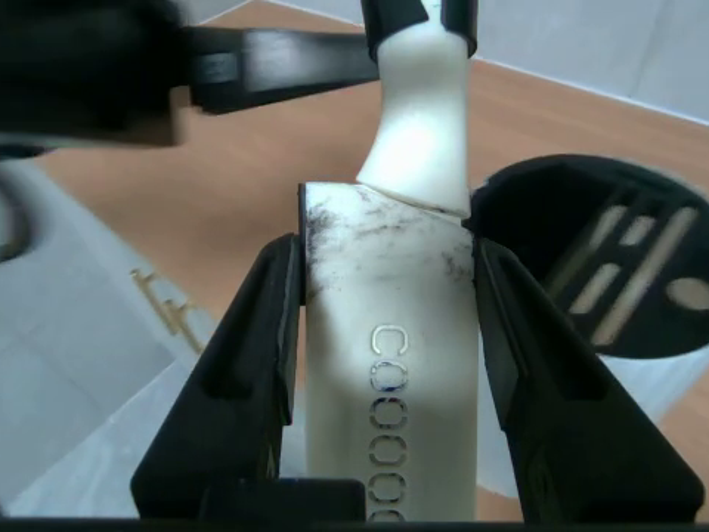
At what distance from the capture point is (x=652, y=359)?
0.671 ft

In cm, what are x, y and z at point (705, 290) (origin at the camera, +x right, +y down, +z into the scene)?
(16.4, 1.1, 22.6)

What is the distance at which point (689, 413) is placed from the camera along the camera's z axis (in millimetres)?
353

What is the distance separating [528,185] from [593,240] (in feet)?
0.156

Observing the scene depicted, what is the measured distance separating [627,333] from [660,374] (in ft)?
0.072

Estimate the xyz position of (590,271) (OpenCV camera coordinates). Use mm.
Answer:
(114, 2, 234)

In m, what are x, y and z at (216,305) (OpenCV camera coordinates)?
(-0.133, 0.037, 0.462)

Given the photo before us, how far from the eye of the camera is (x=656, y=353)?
0.206 metres

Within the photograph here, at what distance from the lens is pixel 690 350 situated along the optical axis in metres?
0.205

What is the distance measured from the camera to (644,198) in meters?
0.259

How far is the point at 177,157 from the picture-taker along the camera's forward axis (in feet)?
2.137

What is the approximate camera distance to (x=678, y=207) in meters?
0.253

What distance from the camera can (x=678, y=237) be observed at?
0.244 m

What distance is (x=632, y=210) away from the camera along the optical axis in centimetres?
25.6
